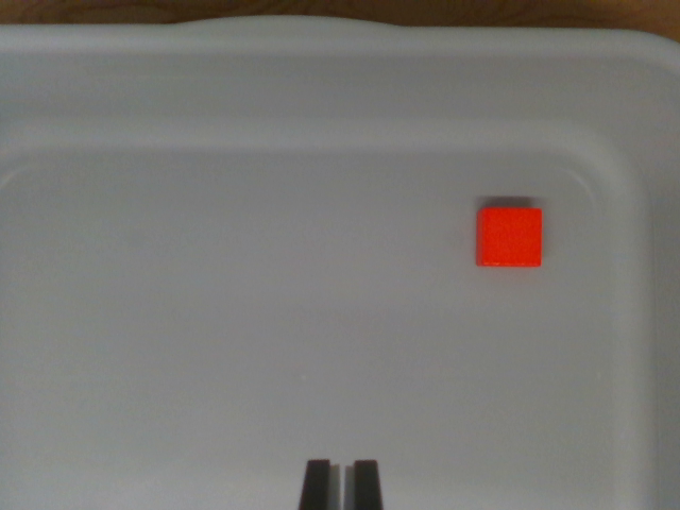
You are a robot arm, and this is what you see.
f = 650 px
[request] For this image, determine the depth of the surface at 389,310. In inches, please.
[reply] roughly 20.0 inches
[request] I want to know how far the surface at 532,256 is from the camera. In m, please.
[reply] roughly 0.492 meters
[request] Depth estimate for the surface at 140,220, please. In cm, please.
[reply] roughly 50.4 centimeters
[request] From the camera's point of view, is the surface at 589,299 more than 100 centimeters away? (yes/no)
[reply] no
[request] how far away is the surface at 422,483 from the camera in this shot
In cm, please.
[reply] roughly 50.1 centimeters
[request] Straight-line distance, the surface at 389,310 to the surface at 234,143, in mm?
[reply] roughly 178 millimeters
